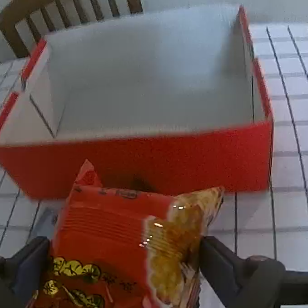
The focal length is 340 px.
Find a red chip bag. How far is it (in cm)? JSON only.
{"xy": [130, 254], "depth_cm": 11.1}
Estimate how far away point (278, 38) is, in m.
0.483
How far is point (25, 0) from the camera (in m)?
0.899
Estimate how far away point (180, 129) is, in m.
0.417
